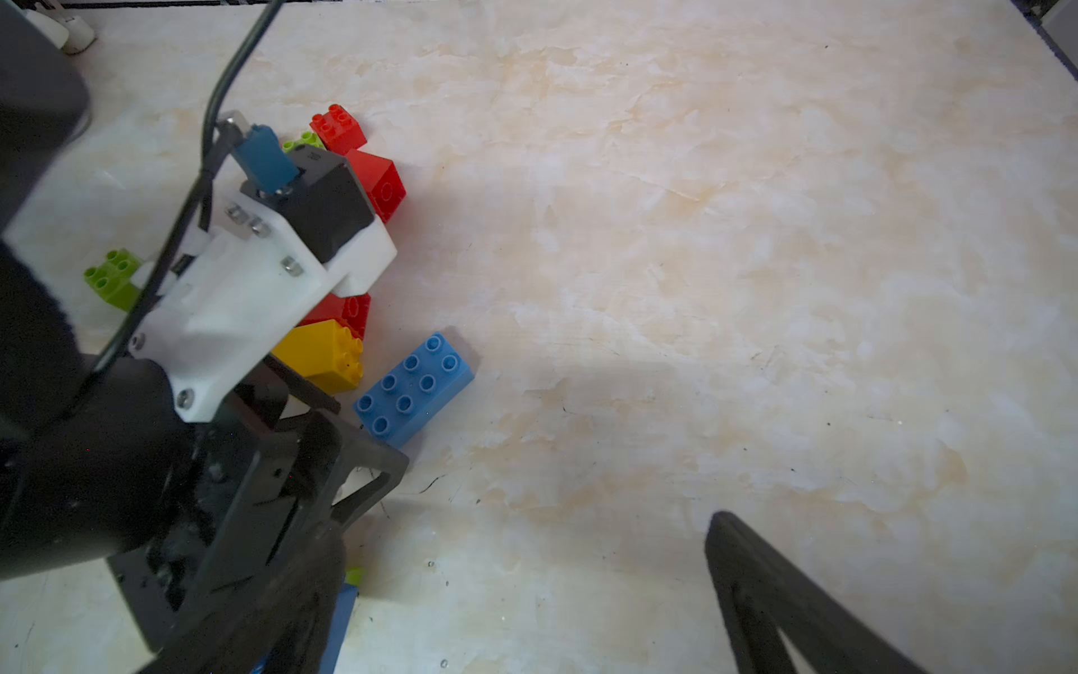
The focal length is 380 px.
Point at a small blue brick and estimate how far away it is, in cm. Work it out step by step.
Location: (413, 391)
Edge pixels: (393, 369), (433, 415)
Span in the image = sqrt((433 - 393)^2 + (415 - 369)^2) = 61 px
True span: about 3.5 cm
Distance from the camera = focal length * true span / span in the image = 380 * 3.5 / 61 = 21.8 cm
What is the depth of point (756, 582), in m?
0.077
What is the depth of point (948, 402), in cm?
21.8
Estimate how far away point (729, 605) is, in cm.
8.7
